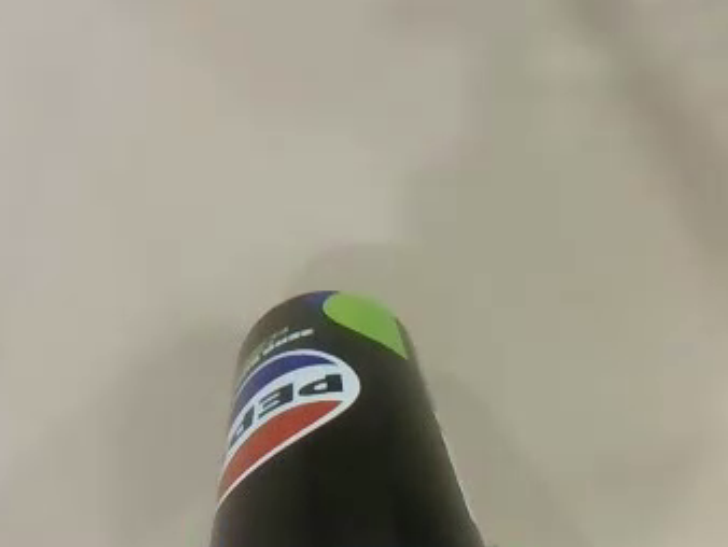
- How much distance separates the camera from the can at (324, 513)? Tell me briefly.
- The distance between the lens and the can at (324, 513) is 12.9cm.
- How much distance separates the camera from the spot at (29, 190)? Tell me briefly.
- The distance between the lens and the spot at (29, 190) is 28.6cm.
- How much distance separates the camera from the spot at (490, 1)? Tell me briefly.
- The distance between the lens and the spot at (490, 1) is 26.1cm.
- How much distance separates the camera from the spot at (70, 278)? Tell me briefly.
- The distance between the lens and the spot at (70, 278) is 29.1cm.
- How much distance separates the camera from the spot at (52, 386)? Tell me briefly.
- The distance between the lens and the spot at (52, 386) is 30.0cm.
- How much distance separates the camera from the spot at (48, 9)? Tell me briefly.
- The distance between the lens and the spot at (48, 9) is 27.3cm.
